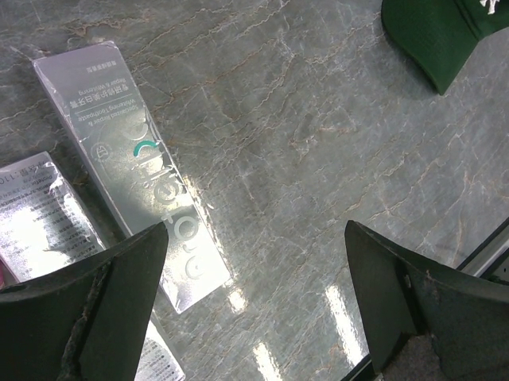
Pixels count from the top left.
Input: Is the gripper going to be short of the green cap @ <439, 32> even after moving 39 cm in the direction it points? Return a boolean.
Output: false
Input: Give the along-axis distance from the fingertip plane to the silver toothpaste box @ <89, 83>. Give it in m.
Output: I'd say 0.076 m.
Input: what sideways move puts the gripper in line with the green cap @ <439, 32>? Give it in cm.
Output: It's 19.5 cm right.
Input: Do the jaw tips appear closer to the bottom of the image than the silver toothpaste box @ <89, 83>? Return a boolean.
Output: True.
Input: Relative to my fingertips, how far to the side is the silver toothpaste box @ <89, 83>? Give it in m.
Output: From here, 0.093 m left.
